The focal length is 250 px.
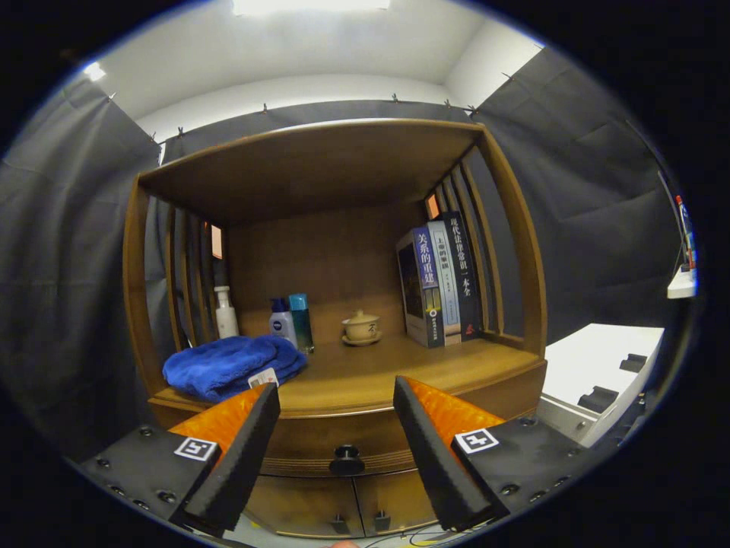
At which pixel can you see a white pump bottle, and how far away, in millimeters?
(226,313), 479 millimeters

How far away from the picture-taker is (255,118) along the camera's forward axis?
1106mm

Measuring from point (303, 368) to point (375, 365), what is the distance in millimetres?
126

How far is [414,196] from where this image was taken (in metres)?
0.61

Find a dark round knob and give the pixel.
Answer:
[346,460]

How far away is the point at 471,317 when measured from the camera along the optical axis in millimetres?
441

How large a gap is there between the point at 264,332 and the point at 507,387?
1.861 feet

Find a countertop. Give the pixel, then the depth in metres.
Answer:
(388, 373), 0.339 metres

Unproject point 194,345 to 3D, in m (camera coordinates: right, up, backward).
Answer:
(-0.311, -0.152, -0.363)

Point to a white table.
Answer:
[601,364]

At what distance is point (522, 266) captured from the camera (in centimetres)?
29.7

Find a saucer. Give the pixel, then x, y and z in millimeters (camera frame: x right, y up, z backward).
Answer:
[362,342], at (-3, -170, -521)

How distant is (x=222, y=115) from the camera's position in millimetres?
1124

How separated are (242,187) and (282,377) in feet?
1.28

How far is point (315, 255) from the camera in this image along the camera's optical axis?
0.63m

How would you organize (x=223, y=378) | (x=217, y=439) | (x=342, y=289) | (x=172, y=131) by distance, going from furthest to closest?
(x=172, y=131) → (x=342, y=289) → (x=223, y=378) → (x=217, y=439)

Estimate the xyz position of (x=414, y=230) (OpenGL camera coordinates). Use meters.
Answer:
(0.093, 0.092, -0.454)

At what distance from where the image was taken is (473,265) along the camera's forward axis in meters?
0.45

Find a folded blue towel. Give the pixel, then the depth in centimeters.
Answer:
[233,364], 25.2 centimeters

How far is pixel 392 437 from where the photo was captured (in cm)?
23.0

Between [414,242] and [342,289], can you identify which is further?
[342,289]

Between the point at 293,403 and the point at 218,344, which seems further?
the point at 218,344

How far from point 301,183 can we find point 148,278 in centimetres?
92.9
